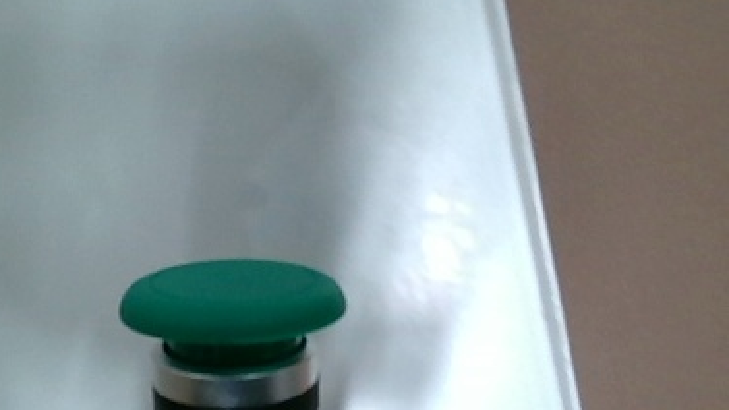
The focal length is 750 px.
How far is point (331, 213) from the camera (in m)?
0.194
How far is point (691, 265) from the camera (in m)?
0.264
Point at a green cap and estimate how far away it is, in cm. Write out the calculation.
Location: (211, 304)
Endpoints: (120, 303), (345, 303)
Apparent span = 345 - 120 = 225 px
Physical span: about 4.1 cm
Distance from the camera = focal length * physical span / apparent span = 750 * 4.1 / 225 = 13.7 cm
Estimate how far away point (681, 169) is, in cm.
26.1
